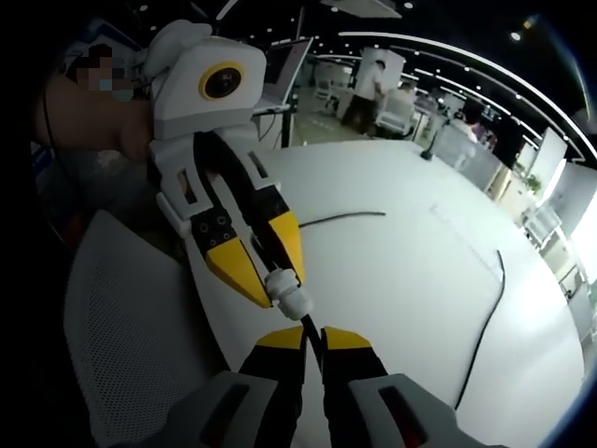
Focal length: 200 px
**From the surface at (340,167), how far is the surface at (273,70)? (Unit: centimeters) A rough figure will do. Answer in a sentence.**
In the real scene, the surface at (340,167) and the surface at (273,70) are separated by 43cm, point to point.

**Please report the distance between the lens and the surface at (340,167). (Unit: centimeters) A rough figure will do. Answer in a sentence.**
From the lens, the surface at (340,167) is about 56cm away.

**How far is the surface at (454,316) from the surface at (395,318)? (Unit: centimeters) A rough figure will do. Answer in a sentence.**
The real-world distance between the surface at (454,316) and the surface at (395,318) is approximately 13cm.

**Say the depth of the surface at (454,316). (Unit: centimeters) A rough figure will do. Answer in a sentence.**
The camera's distance to the surface at (454,316) comes out to 26cm.

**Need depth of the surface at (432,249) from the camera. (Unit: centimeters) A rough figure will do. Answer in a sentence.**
The estimated depth of the surface at (432,249) from the camera is 37cm.

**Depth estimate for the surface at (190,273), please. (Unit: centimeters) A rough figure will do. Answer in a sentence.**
From the viewpoint of this photo, the surface at (190,273) is 30cm away.

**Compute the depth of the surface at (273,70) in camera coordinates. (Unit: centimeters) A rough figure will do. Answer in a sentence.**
The surface at (273,70) is at a depth of 51cm.

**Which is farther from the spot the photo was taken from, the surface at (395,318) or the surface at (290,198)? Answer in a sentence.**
For the surface at (395,318) versus the surface at (290,198), the deeper object is the surface at (290,198).

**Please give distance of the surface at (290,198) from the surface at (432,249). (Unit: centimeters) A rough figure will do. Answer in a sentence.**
The straight-line distance between the surface at (290,198) and the surface at (432,249) is 33cm.

